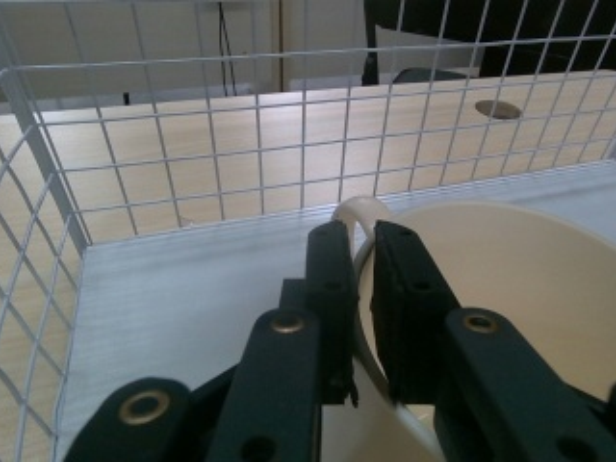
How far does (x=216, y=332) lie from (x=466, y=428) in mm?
148

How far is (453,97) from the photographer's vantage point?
453 millimetres

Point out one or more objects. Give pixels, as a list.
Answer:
- wire basket [151,164]

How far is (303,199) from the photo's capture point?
27.1 centimetres

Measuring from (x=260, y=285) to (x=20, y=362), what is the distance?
0.386ft

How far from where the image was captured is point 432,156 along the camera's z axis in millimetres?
346

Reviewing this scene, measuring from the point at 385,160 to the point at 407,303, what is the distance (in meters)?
0.277

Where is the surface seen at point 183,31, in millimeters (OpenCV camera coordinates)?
(-483, -777, 1636)

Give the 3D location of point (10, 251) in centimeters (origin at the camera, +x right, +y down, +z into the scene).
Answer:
(-17.9, 1.2, 25.5)

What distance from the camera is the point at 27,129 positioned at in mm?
190

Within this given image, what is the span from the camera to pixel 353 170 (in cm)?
32.6

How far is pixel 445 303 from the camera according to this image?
0.075 metres

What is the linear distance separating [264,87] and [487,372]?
1772 mm

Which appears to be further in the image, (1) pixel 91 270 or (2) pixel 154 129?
(2) pixel 154 129

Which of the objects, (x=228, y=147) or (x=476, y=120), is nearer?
(x=228, y=147)

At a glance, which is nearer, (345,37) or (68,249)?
(68,249)

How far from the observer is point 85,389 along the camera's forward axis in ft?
0.566

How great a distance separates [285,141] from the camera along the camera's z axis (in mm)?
362
